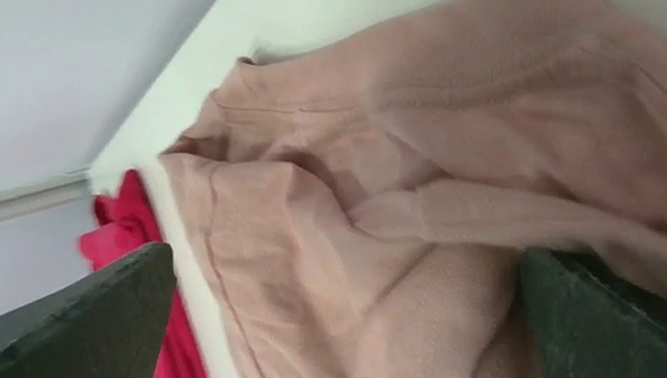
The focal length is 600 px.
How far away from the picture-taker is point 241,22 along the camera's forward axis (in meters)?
0.258

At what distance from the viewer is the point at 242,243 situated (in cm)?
24.4

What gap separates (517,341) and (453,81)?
0.067 metres

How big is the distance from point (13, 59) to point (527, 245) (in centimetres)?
28.5

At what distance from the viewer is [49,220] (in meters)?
0.690

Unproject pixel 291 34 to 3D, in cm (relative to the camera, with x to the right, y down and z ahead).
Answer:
(-1.6, -5.9, 22.6)

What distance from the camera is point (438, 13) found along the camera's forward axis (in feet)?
0.500

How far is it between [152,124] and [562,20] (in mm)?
325

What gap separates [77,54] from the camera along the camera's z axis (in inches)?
12.84

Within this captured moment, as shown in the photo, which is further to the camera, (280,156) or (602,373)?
(280,156)

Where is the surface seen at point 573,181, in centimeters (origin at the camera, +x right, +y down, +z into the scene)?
(5.2, -0.2, 12.8)

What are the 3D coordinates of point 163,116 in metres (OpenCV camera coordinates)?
(-0.108, -0.047, 0.380)

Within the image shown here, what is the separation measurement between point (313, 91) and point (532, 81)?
9.3 cm

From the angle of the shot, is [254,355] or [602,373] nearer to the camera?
[602,373]

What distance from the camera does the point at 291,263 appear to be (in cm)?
23.3

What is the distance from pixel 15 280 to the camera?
676mm

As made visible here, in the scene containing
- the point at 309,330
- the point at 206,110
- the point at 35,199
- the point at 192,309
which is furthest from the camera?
the point at 35,199

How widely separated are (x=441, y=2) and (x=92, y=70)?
25.9 cm

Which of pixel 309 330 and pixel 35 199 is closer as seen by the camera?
pixel 309 330

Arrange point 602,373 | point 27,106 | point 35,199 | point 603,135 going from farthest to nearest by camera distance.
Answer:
point 35,199 → point 27,106 → point 603,135 → point 602,373

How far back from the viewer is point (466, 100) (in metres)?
0.150

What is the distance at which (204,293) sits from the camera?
415mm

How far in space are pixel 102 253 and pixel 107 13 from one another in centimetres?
31.2
